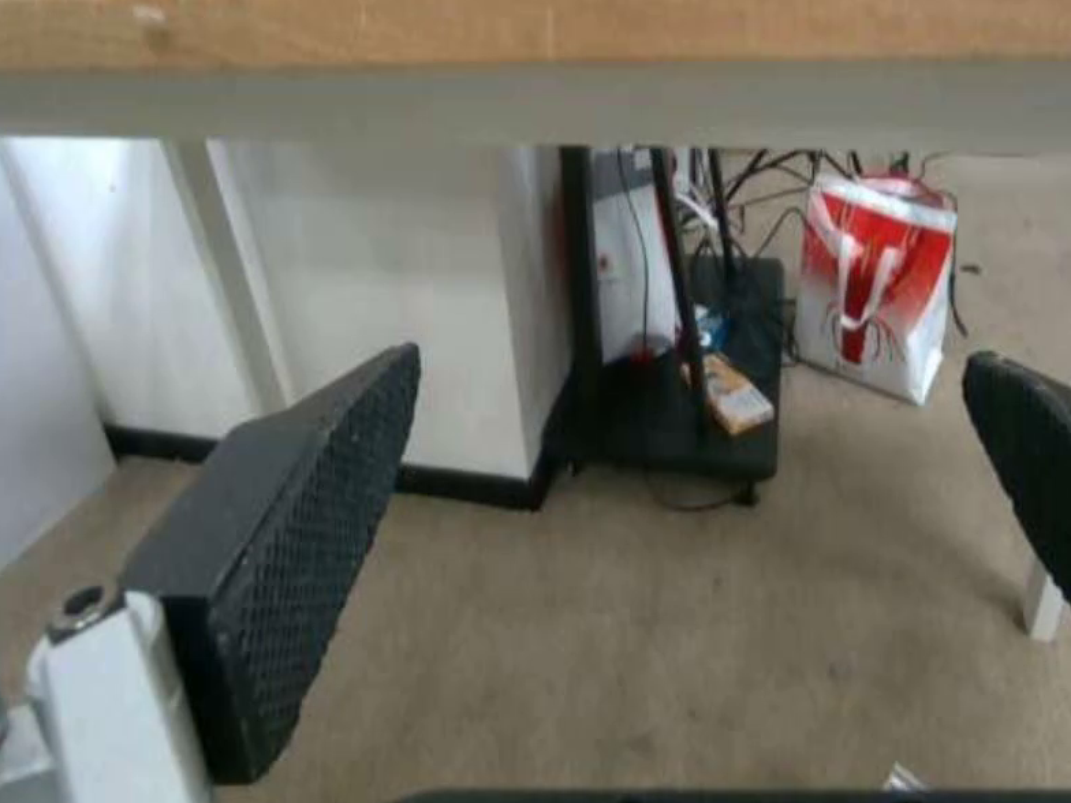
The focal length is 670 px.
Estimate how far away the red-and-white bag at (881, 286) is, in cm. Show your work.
True size: about 28.0 cm
Opposite edges: (800, 277), (948, 294)
Size in the image = sqrt((948 - 800)^2 + (294 - 277)^2) = 149 px
Depth = focal length * true size / size in the image = 670 * 28.0 / 149 = 125.9 cm
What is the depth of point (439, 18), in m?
0.199
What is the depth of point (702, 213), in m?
1.289
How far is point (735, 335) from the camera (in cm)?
136.8
